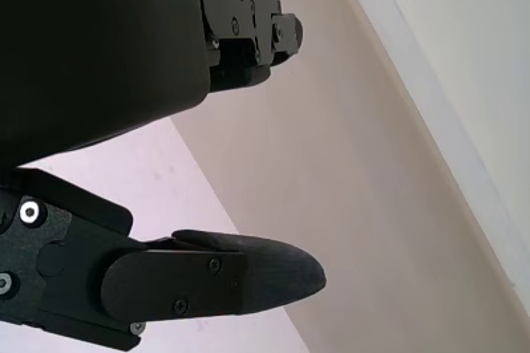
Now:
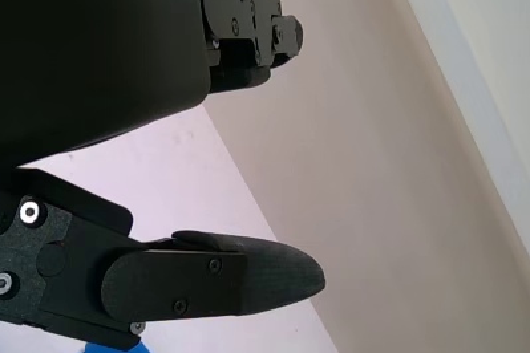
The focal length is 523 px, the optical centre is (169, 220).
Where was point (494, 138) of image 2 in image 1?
[467, 167]
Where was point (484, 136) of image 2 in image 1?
[457, 164]
